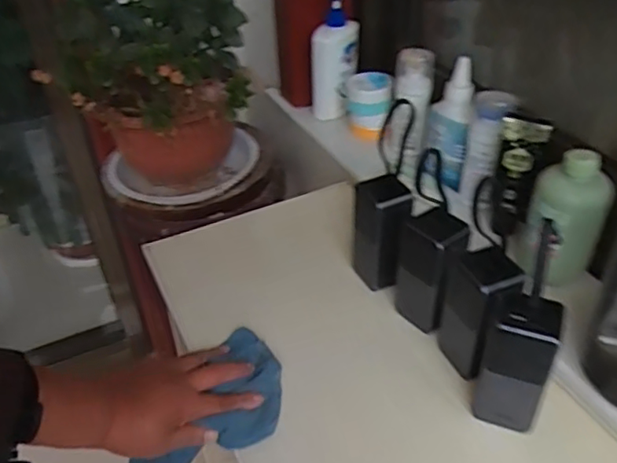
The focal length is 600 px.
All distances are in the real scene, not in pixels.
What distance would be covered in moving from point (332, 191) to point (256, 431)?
15.34 inches

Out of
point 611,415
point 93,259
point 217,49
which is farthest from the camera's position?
point 93,259

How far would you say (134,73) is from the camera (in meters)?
0.78

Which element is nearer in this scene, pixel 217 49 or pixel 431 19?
pixel 217 49

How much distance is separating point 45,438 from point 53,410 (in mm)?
25

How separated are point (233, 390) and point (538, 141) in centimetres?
41.0

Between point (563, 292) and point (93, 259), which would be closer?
point (563, 292)

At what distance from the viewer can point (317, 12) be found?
0.88 metres

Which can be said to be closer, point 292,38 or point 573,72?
point 573,72

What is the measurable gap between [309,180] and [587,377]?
0.60 metres

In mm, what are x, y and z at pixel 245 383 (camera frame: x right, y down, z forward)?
(-61, 149, 575)

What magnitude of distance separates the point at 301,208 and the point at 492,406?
386 millimetres

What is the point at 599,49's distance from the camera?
766mm

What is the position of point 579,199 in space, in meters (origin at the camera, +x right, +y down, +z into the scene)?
(0.266, -0.031, 0.601)

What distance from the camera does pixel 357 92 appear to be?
87.7 cm

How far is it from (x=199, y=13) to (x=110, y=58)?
144mm

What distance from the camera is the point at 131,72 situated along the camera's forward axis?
78.9 cm

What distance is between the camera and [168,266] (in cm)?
77.9

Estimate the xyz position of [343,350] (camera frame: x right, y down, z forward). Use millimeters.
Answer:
(39, 136, 684)

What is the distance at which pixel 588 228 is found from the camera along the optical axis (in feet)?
2.01

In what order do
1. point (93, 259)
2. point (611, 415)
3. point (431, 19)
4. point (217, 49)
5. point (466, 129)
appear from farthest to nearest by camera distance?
point (93, 259), point (431, 19), point (217, 49), point (466, 129), point (611, 415)

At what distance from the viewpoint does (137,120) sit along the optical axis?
79.7 cm

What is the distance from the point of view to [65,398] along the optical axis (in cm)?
48.0
